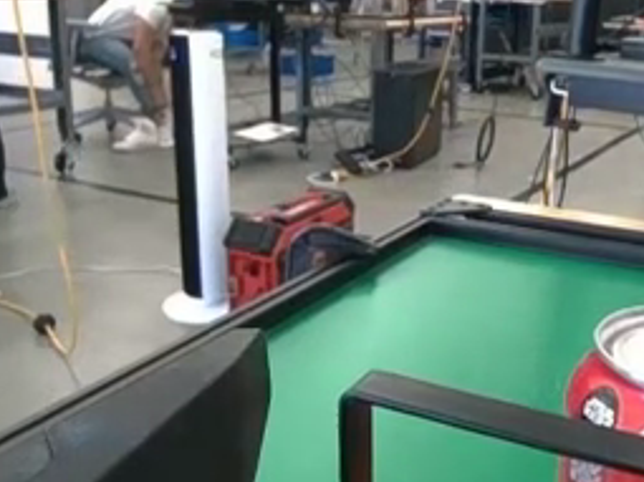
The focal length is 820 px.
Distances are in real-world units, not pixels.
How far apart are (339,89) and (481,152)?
1.12 metres

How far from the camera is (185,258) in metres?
2.52

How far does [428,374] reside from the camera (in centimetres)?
55.8

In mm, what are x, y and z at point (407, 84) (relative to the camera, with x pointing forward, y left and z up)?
(4068, -440, 784)

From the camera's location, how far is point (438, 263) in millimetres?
767

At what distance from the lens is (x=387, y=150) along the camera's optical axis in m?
4.16

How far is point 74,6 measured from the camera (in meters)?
4.35

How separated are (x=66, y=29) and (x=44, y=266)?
5.393 ft

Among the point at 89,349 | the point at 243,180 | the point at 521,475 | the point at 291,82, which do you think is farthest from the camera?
the point at 291,82

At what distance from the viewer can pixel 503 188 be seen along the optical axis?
3.60 m

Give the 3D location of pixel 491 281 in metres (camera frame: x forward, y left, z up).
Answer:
(0.720, -0.153, -0.036)

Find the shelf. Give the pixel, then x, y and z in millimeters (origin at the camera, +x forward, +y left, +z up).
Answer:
(400, 405), at (155, -15, -31)

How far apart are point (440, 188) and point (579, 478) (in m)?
3.47

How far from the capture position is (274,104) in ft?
14.66

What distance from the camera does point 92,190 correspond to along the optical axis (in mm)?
3791

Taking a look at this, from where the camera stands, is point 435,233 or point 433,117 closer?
point 435,233

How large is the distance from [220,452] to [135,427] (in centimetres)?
1.5

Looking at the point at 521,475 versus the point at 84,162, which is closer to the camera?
the point at 521,475
